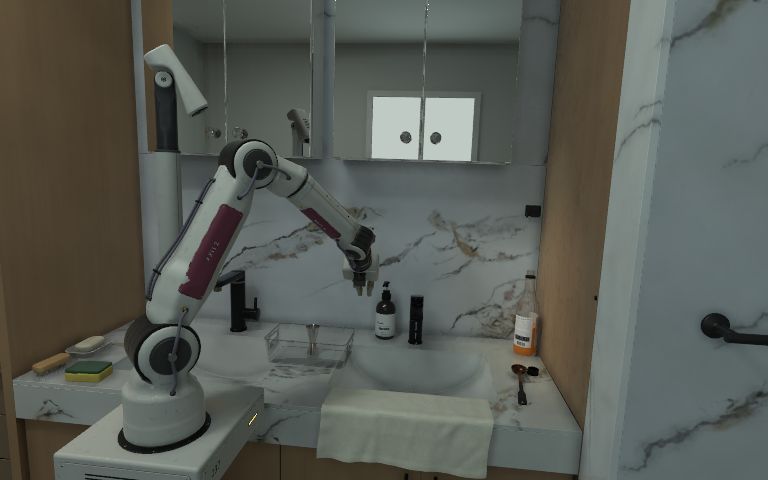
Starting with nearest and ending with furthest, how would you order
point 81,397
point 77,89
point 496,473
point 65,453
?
point 65,453 → point 496,473 → point 81,397 → point 77,89

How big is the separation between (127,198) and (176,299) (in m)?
0.991

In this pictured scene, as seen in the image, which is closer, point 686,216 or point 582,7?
point 686,216

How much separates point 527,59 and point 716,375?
1060mm

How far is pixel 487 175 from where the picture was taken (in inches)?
60.18

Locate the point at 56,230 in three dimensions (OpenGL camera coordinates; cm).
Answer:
(-96.4, 2.8, -131.5)

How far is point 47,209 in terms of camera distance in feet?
4.202

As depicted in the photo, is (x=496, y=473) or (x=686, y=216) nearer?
(x=686, y=216)

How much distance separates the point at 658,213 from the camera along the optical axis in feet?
2.643

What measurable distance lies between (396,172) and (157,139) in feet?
2.625

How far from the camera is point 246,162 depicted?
0.872 metres

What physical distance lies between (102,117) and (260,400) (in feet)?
3.590

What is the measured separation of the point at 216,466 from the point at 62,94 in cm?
116.1

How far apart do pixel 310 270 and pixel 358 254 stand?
1.945ft

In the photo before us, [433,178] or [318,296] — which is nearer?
[433,178]

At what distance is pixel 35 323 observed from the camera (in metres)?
1.260

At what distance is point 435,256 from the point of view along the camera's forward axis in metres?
1.590

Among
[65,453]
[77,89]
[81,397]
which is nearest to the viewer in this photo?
[65,453]

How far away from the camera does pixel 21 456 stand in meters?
1.237

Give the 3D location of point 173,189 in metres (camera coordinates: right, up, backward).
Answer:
(-0.463, 0.111, -0.982)

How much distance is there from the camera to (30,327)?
49.01 inches

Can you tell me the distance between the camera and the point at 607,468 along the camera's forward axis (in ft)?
2.940

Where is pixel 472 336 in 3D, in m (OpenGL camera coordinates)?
(0.320, -0.349, -1.618)
